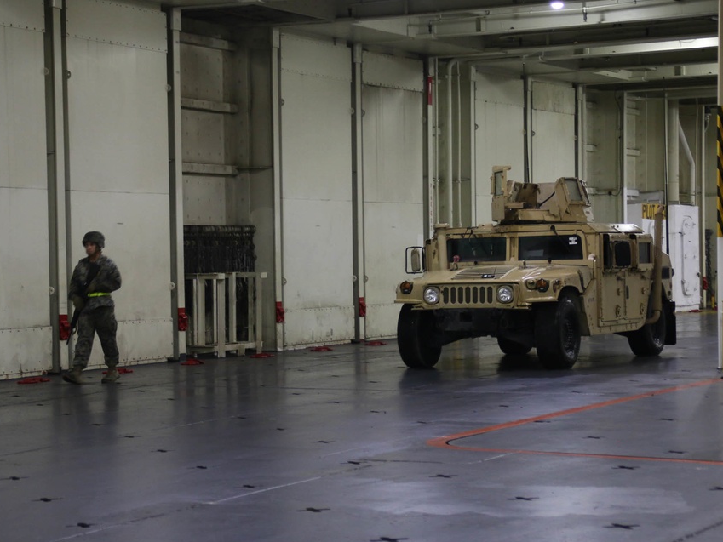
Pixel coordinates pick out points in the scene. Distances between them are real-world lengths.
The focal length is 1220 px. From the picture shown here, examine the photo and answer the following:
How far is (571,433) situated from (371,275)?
36.6 ft

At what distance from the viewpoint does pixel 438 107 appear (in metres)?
21.8

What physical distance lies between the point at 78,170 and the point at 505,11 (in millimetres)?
7501

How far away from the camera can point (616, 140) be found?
26.9 metres

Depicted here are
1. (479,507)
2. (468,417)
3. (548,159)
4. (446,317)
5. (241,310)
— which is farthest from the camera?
(548,159)

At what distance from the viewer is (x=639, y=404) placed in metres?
10.8

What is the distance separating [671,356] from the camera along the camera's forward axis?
16.0 metres

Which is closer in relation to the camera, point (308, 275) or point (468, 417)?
point (468, 417)

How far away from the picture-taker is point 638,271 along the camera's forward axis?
51.1 ft

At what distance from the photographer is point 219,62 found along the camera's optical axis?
1805cm

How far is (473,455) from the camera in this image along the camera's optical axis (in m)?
8.18

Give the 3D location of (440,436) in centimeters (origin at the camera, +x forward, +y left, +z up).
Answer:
(906, -59, -123)

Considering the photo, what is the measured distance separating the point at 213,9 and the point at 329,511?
11.7 meters

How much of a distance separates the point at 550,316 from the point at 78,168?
599cm

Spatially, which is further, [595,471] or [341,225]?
[341,225]

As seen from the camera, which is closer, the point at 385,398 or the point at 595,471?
the point at 595,471

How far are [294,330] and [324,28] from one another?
4.55 meters

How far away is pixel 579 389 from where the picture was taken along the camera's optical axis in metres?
12.2

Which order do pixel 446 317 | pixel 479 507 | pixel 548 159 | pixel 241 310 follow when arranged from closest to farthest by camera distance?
pixel 479 507
pixel 446 317
pixel 241 310
pixel 548 159

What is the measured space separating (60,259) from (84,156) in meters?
1.34

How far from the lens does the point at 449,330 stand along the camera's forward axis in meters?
14.2

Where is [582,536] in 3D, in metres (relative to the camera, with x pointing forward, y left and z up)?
(5.79, -1.04, -1.25)

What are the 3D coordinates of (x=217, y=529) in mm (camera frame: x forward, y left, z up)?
(6046, 712, -1281)
